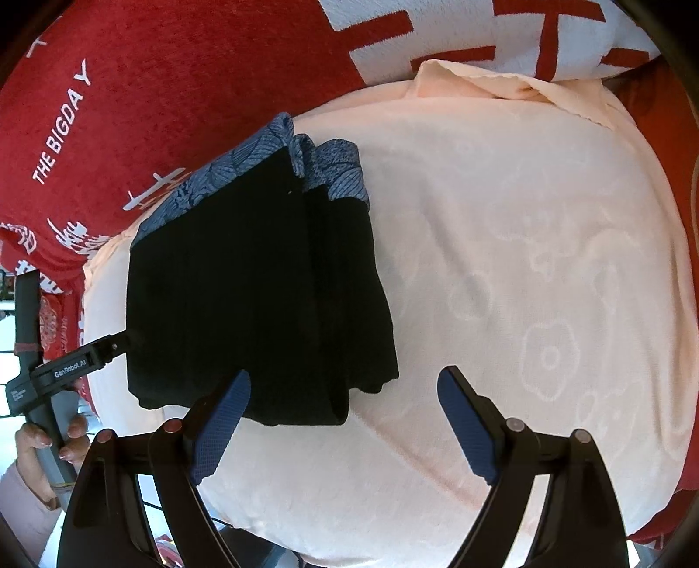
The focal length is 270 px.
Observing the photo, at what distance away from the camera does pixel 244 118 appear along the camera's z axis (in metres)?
0.20

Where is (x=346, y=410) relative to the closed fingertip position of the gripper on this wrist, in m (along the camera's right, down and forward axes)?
(0.001, 0.022, 0.001)

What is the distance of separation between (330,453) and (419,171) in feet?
0.71

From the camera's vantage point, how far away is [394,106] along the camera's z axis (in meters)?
0.18

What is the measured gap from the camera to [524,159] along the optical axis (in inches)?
5.50

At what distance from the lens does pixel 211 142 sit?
21.7 centimetres

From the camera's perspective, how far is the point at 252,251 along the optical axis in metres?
0.15

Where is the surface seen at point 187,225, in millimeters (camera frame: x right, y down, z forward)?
(-127, -59, 191)

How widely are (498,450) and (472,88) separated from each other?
0.23 m

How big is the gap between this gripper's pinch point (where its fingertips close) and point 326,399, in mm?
17

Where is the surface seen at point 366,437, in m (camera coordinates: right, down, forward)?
(0.017, 0.098, 0.170)

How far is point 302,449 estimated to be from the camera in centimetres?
19.0

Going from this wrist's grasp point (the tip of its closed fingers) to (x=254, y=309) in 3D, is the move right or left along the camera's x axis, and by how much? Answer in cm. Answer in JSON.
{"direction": "left", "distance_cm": 5.2}

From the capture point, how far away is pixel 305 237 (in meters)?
0.14

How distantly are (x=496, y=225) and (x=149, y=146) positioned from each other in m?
0.33

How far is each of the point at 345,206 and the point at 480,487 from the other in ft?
0.68

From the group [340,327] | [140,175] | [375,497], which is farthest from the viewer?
[140,175]

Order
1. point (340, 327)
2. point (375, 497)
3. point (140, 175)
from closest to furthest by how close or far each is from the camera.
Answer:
point (340, 327)
point (375, 497)
point (140, 175)

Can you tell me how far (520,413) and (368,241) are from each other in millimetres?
146

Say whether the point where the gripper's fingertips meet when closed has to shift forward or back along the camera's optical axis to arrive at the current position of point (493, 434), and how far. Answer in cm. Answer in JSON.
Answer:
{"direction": "back", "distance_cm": 6.6}

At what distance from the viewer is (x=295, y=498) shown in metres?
0.19

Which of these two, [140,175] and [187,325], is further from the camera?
[140,175]

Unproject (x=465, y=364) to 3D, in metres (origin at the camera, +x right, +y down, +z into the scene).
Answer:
(0.075, 0.041, 0.151)

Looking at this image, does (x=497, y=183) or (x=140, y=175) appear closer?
(x=497, y=183)

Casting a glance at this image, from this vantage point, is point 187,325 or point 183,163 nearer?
point 187,325

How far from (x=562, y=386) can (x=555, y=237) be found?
0.312 feet

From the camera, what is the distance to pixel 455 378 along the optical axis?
0.09 metres
